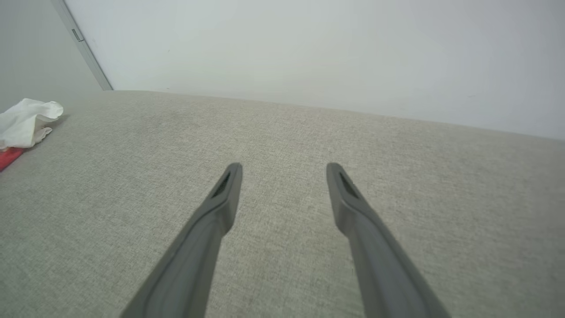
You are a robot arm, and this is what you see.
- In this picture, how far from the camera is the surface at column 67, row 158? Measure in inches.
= 10.0
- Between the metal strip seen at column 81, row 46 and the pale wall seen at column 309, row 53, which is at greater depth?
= metal strip
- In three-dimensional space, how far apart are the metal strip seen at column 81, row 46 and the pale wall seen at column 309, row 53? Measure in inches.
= 28.6
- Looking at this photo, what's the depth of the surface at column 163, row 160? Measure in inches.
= 9.2
